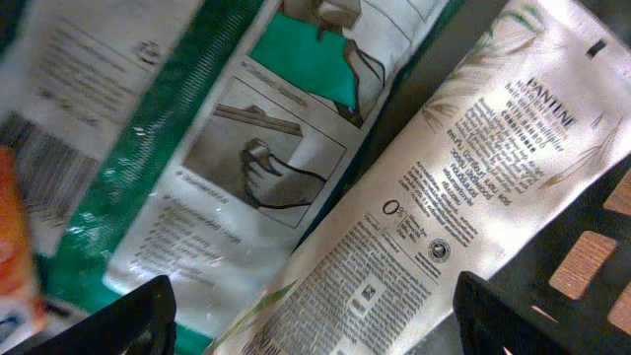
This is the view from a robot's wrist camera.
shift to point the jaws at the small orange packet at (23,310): Left 0.107 m, down 0.023 m
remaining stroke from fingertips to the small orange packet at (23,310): 0.013 m
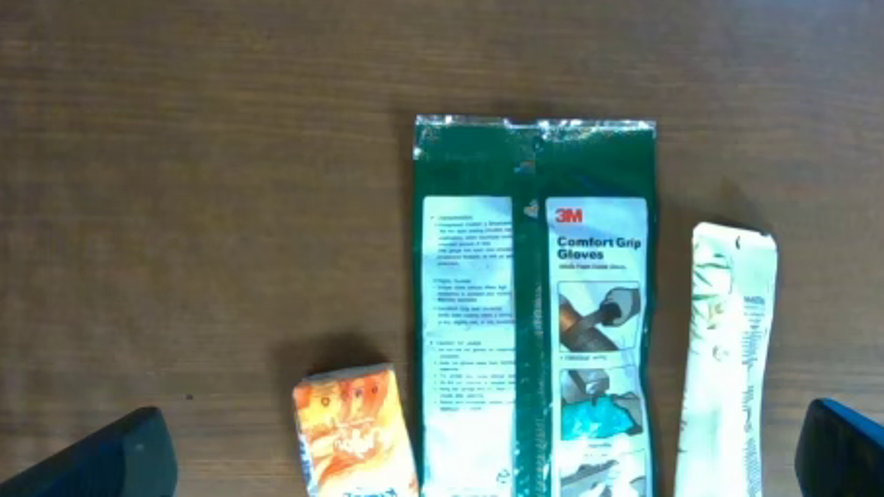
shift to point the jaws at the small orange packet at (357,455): Left 0.069 m, down 0.183 m
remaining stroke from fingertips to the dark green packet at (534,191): 0.263 m
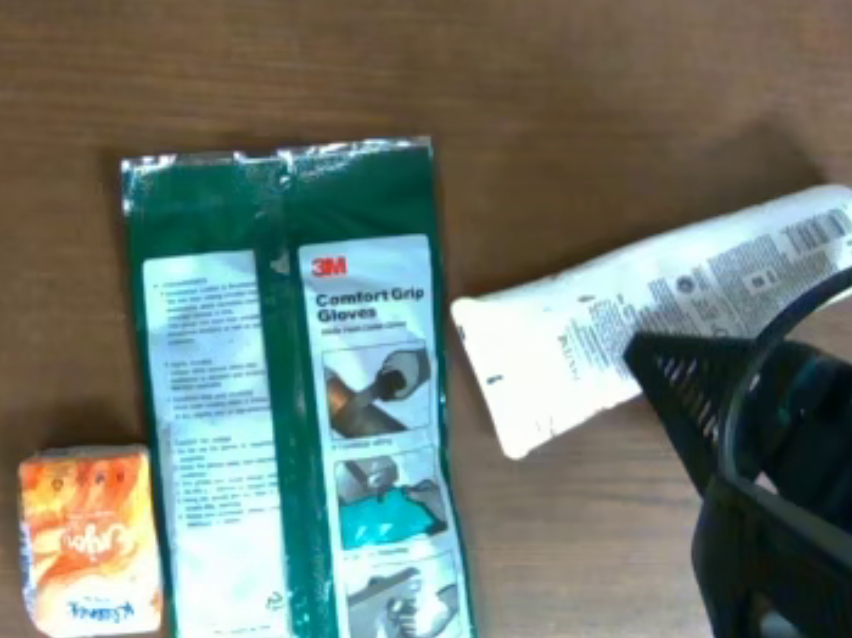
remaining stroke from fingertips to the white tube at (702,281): 0.244 m
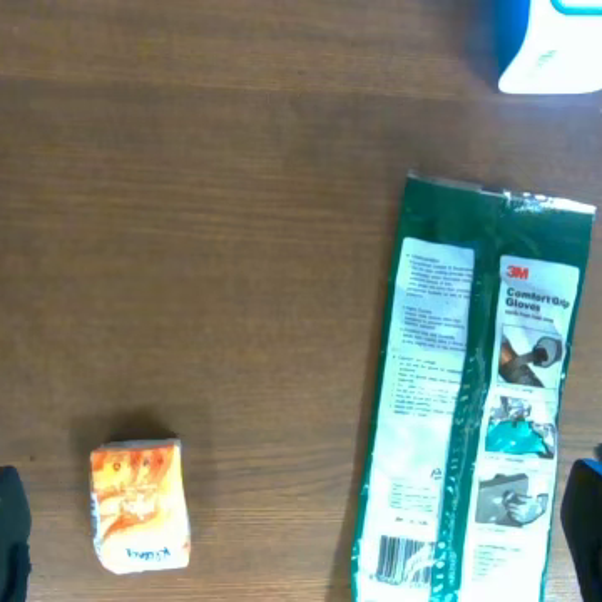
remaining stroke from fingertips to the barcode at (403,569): 0.173 m
